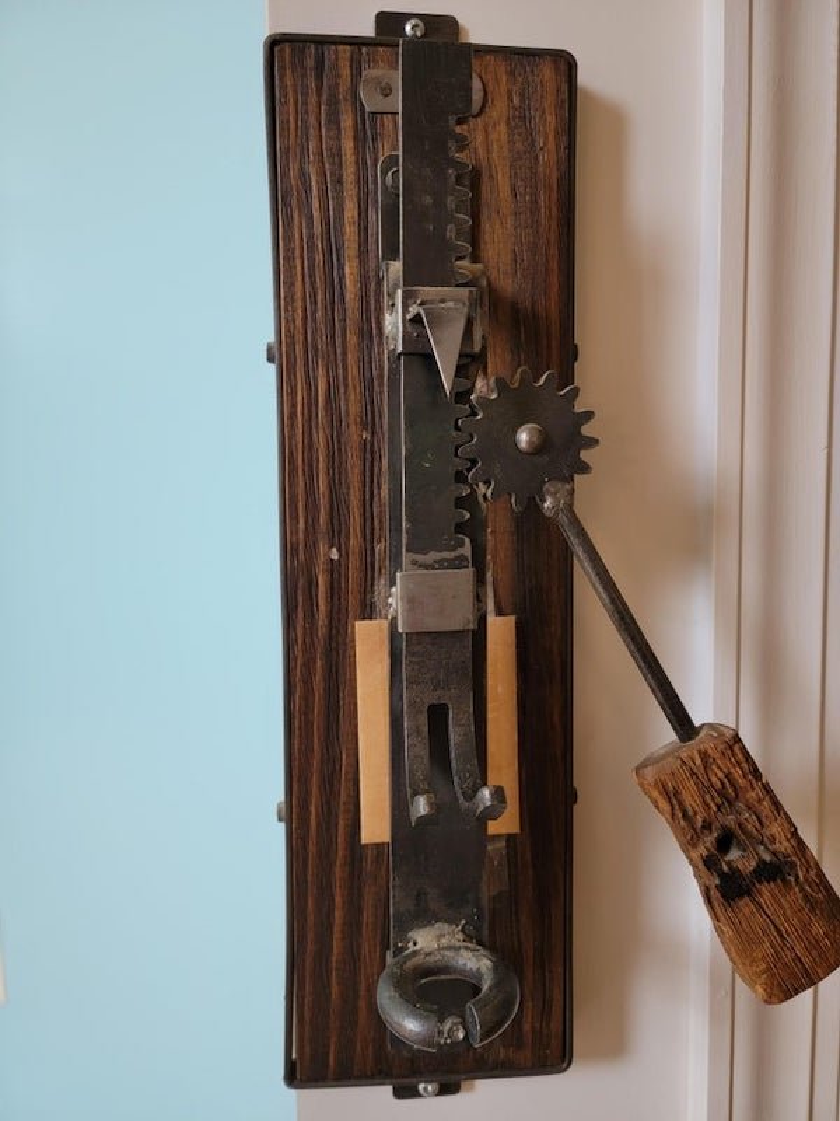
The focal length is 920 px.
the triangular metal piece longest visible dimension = 39 mm
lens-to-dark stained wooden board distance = 442 mm
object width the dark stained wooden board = 131 mm
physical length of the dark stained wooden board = 489 mm
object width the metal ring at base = 62 mm
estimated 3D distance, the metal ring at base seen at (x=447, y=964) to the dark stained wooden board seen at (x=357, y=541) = 200 mm
